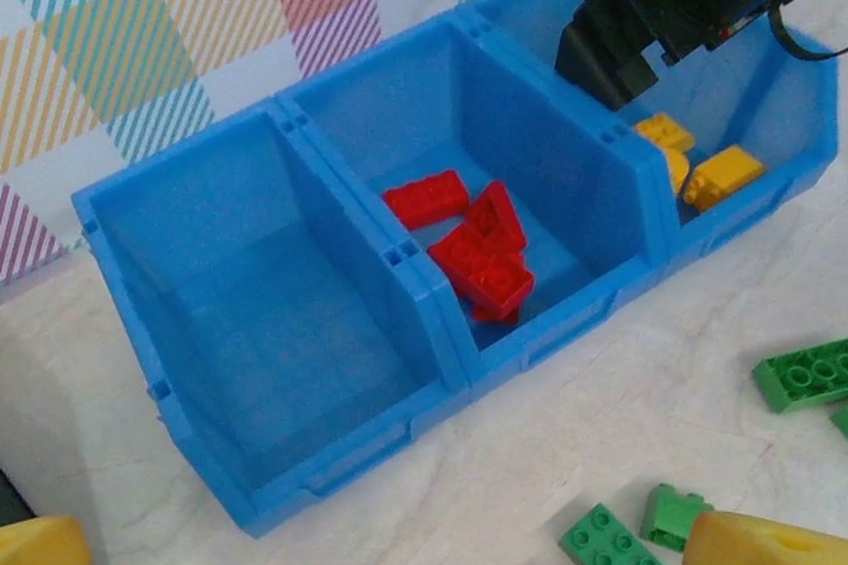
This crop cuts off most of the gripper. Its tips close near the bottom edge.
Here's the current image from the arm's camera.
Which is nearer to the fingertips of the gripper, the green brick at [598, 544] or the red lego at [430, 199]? the green brick
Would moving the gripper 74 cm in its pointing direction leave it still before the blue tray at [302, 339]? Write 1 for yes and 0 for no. 0
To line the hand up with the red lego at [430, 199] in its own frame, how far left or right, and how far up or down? right: 4.0 cm / down: 4.7 cm
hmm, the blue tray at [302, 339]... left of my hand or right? left
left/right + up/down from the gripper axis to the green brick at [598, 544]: right: 12.2 cm / down: 18.4 cm
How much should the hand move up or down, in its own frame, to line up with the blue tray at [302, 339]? down: 13.1 cm
